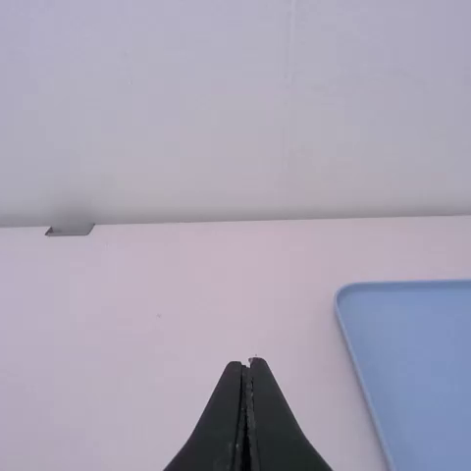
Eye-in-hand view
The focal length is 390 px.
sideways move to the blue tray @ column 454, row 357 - 0.191 metres to the right
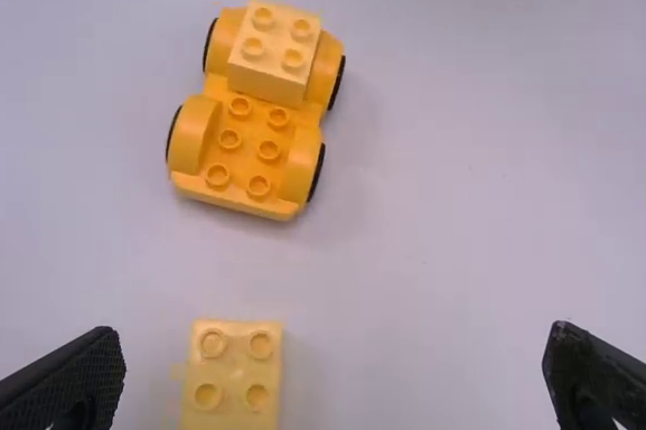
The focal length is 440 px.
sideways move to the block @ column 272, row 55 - 0.024 metres to the left
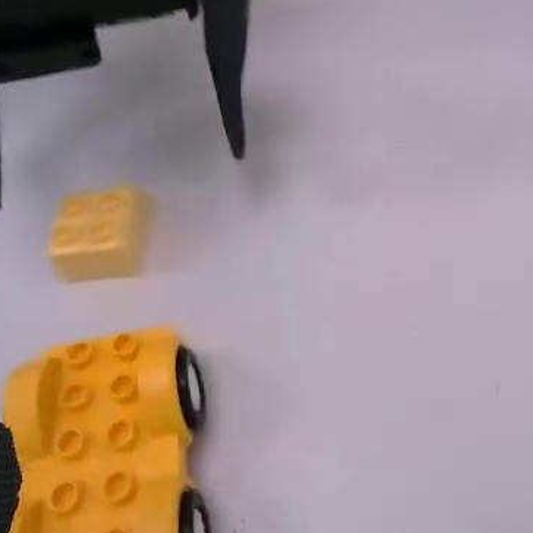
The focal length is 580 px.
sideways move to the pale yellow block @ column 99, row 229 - 0.081 metres to the left
